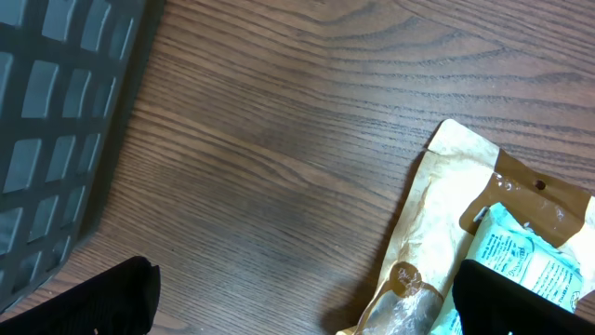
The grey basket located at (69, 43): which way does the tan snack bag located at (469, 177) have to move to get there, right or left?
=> left
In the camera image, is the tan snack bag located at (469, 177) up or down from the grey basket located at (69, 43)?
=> down
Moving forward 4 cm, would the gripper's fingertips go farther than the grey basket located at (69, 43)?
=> no
